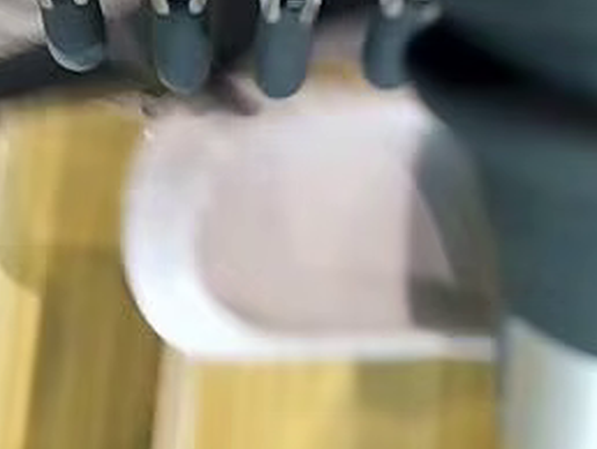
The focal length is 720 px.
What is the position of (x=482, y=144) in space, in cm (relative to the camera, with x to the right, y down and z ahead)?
(1.9, -0.8, 7.6)

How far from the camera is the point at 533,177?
7.4 centimetres

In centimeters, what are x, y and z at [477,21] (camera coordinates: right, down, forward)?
(1.8, -2.0, 7.1)

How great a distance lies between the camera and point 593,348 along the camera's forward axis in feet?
0.325

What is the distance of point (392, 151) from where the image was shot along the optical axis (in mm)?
215

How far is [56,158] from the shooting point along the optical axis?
1.171ft

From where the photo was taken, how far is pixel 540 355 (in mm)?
111

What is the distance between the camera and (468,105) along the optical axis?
0.248 feet

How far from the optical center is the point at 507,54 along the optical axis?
0.069 meters

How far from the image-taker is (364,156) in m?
0.212

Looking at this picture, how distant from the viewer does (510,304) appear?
4.26 inches
